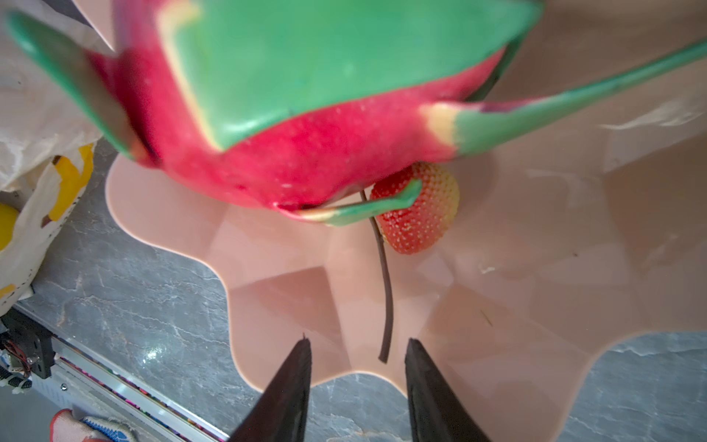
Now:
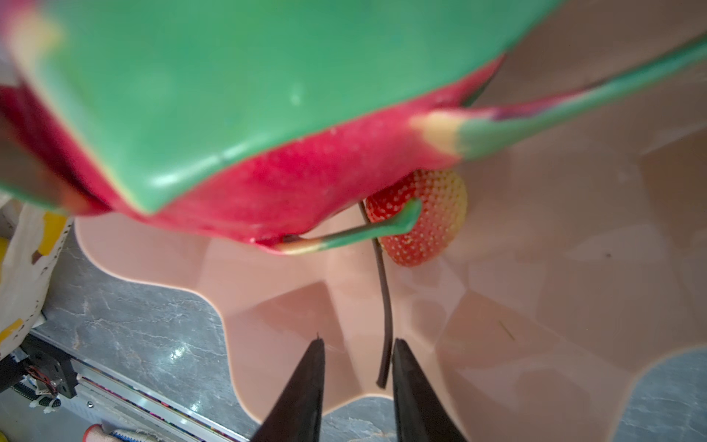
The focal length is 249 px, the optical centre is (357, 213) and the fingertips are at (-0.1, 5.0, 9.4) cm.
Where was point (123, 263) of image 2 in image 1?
[144, 225]
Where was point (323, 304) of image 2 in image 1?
[321, 290]
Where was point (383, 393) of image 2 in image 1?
[376, 371]
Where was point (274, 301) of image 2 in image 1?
[274, 283]
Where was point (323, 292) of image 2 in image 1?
[322, 277]
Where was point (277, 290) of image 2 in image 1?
[280, 269]
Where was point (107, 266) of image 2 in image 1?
[129, 227]
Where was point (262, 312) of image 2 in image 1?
[260, 294]
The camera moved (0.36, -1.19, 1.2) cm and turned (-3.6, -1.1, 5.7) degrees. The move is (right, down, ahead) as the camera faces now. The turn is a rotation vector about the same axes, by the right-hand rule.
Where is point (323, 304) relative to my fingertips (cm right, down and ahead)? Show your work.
Match in image 1: (321, 290)
Lens distortion: small
Corrected for the turn = (321, 290) rotated by (3.6, 1.1, -5.7) degrees = (333, 276)
Shift in y = 276 − 304 = -28 px
Pixels from centre = 276 − 213 = 63 px
Depth = (focal length × move down − pixels from centre × move ahead) / shift = (249 × (-1.19) − 63 × 1.2) / (-28) = (-296.31 − 75.6) / (-28) = -371.91 / (-28) = 13.3 cm
Right of the camera ≈ -1.8 cm
Down from the camera ≈ 4.6 cm
From the fingertips = (right, down, depth) − fingertips = (-1.8, 4.6, 13.3) − (-0.1, 5.0, 9.4) = (-1.7, -0.4, 3.9) cm
Between the fingers? no
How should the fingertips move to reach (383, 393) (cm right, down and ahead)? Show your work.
Match in image 1: (376, 371)
Lens distortion: small
Corrected for the turn = (376, 371) rotated by (3.6, 1.1, -5.7) degrees = (394, 347)
Shift in y = 347 − 393 = -46 px
Pixels from centre = 347 − 213 = 134 px
Depth = (focal length × move down − pixels from centre × move ahead) / shift = (249 × (-1.19) − 134 × 1.2) / (-46) = (-296.31 − 160.8) / (-46) = -457.11 / (-46) = 9.9 cm
Right of the camera ≈ 1.0 cm
Down from the camera ≈ 6.8 cm
From the fingertips = (right, down, depth) − fingertips = (1.0, 6.8, 9.9) − (-0.1, 5.0, 9.4) = (1.1, 1.8, 0.5) cm
Between the fingers? maybe
